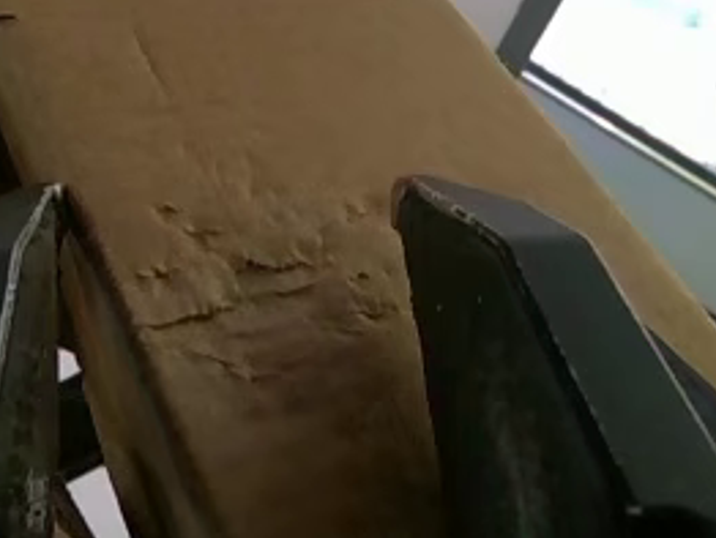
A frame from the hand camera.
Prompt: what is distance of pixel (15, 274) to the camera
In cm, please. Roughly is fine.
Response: about 8 cm

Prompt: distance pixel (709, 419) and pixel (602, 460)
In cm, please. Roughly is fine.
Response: about 1 cm

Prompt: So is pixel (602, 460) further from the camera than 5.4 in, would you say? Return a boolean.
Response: false

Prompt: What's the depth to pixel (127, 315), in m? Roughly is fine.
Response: about 0.10 m

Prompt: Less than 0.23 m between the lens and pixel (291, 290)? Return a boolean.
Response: true

